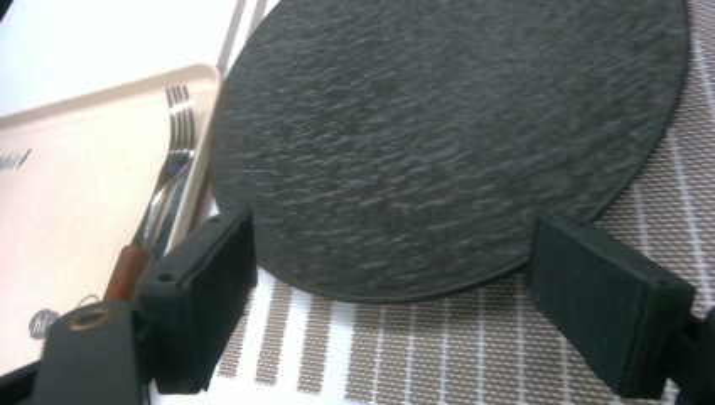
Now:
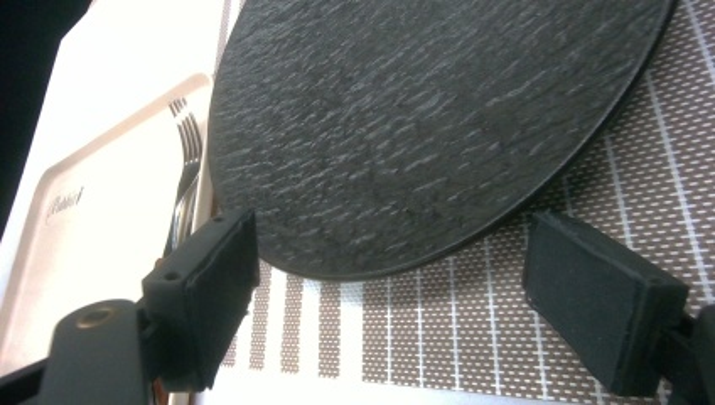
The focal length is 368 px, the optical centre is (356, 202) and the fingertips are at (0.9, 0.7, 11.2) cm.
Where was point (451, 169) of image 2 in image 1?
[464, 216]
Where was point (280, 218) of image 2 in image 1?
[283, 229]
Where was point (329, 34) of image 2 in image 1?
[353, 63]
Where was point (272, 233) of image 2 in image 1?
[274, 243]
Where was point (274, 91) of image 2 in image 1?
[287, 103]
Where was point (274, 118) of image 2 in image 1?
[284, 129]
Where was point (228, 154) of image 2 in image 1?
[231, 154]
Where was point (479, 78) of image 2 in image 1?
[496, 140]
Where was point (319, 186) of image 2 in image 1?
[327, 205]
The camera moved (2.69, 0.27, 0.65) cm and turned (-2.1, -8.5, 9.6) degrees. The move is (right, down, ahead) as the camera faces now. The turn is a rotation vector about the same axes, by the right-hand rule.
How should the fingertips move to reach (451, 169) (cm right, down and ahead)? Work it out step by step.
In image 1: (464, 216)
Lens distortion: small
With the camera's turn undone = (464, 216) rotated by (2.1, 8.5, -9.6) degrees = (526, 179)
Shift in x = 526 - 451 = 75 px
Pixels from centre = 526 - 356 = 170 px
Depth = (focal length * move right - pixels from centre * move ahead) / shift = (368 * 2.69 - 170 * 0.65) / 75 = (989.92 - 110.5) / 75 = 879.42 / 75 = 11.7 cm
Right of the camera = (x - centre x) * depth / focal length = (451 - 356) * 11.7 / 368 = 3.0 cm
Down from the camera = (y - centre y) * depth / focal length = (169 - 202) * 11.7 / 368 = -1.0 cm
Offset = (right, down, depth) - fingertips = (3.0, -1.0, 11.7) - (0.9, 0.7, 11.2) = (2.1, -1.7, 0.5) cm
Would closing now pinch that exact spot? maybe
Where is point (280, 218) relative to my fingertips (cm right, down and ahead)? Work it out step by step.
In image 1: (283, 229)
Lens distortion: small
With the camera's turn undone = (283, 229) rotated by (2.1, 8.5, -9.6) degrees = (343, 222)
Shift in x = 343 - 280 = 63 px
Pixels from centre = 343 - 356 = -13 px
Depth = (focal length * move right - pixels from centre * move ahead) / shift = (368 * 2.69 - (-13) * 0.65) / 63 = (989.92 - (-8.45)) / 63 = 998.37 / 63 = 15.8 cm
Right of the camera = (x - centre x) * depth / focal length = (280 - 356) * 15.8 / 368 = -3.3 cm
Down from the camera = (y - centre y) * depth / focal length = (218 - 202) * 15.8 / 368 = 0.7 cm
Offset = (right, down, depth) - fingertips = (-3.3, 0.7, 15.8) - (0.9, 0.7, 11.2) = (-4.2, 0.0, 4.6) cm
Would closing now pinch that exact spot? no
